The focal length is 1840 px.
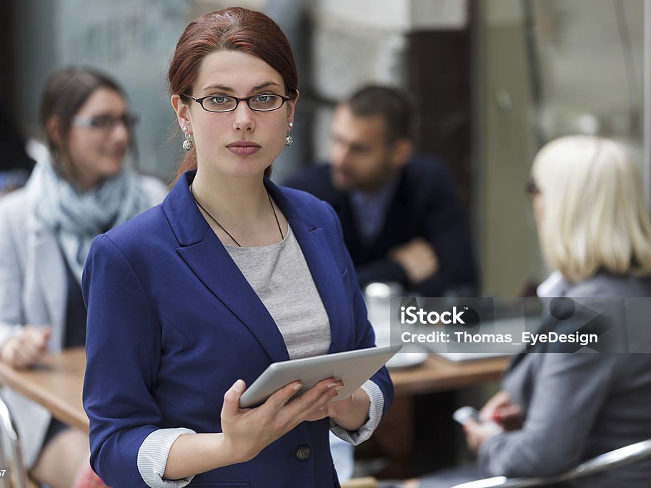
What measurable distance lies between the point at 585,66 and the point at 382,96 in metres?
0.94

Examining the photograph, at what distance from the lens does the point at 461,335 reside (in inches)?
232

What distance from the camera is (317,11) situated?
10.3 m

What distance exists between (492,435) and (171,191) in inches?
91.3

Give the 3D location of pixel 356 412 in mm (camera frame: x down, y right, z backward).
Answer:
(313, 57, -3420)

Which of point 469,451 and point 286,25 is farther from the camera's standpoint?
point 286,25

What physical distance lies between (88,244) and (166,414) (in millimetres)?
3466

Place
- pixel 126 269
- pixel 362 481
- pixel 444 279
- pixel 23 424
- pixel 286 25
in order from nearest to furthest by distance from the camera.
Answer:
1. pixel 126 269
2. pixel 362 481
3. pixel 23 424
4. pixel 444 279
5. pixel 286 25

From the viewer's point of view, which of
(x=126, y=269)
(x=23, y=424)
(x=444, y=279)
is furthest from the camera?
(x=444, y=279)

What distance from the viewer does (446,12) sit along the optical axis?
9.65 meters

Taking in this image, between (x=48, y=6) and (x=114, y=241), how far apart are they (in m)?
13.5

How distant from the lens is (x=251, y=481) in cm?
324

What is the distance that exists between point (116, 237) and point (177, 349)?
8.4 inches

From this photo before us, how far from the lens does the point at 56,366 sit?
233 inches

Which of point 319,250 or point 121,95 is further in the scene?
point 121,95

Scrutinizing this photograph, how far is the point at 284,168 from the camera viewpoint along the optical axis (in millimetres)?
10952

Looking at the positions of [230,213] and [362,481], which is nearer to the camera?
[230,213]

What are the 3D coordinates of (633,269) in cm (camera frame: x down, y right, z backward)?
(7, 86, -515)

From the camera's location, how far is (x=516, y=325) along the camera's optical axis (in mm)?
5823

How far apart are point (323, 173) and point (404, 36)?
1386mm

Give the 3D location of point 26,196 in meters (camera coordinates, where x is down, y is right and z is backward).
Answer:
(-0.17, -1.08, -6.64)

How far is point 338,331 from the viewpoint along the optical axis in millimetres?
3389

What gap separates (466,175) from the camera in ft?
32.5
